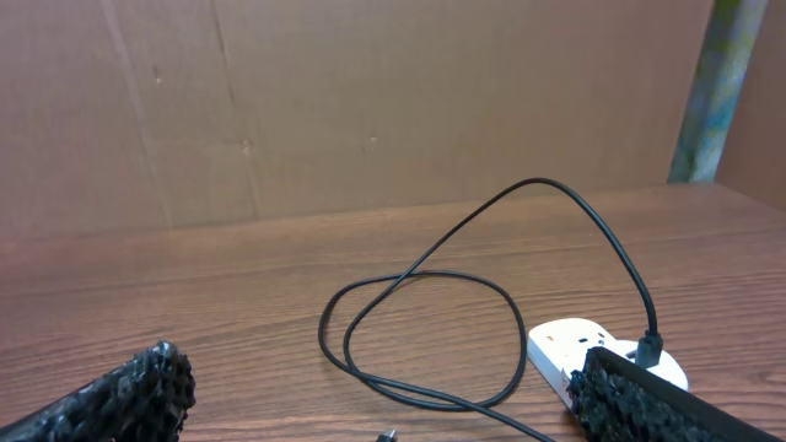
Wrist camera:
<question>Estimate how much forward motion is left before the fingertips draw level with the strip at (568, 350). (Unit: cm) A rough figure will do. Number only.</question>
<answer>17</answer>
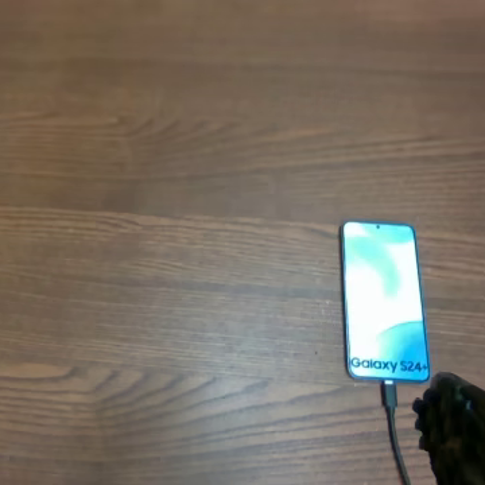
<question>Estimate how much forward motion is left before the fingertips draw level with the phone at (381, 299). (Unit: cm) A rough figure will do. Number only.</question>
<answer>29</answer>
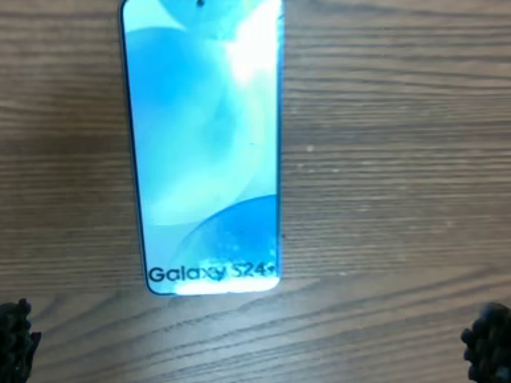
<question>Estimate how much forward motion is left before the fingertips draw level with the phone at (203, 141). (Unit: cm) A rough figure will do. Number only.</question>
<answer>13</answer>
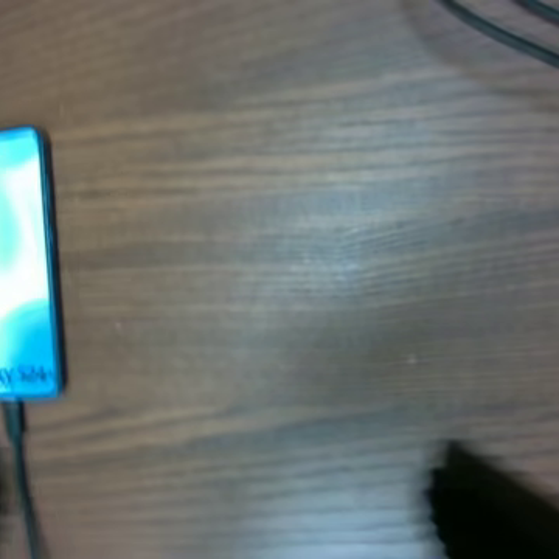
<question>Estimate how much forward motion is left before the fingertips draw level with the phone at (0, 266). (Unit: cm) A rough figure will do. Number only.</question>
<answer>20</answer>
